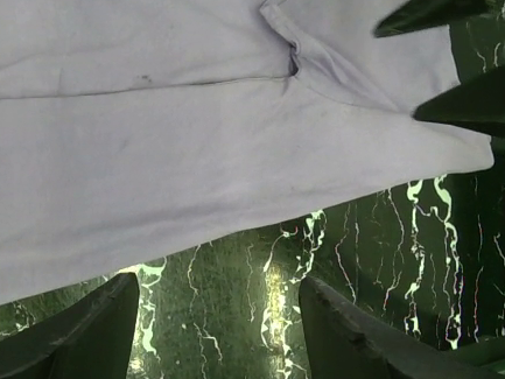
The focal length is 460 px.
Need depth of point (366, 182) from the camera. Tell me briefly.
Roughly 443 mm.
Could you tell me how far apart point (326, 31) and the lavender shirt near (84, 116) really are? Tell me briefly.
roughly 229 mm
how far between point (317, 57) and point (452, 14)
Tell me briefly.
approx 151 mm
